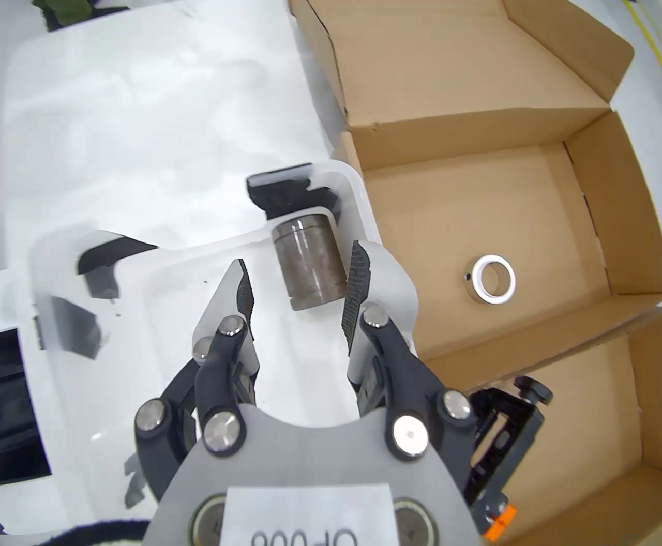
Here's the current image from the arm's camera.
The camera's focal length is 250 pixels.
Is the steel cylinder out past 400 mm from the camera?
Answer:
No.
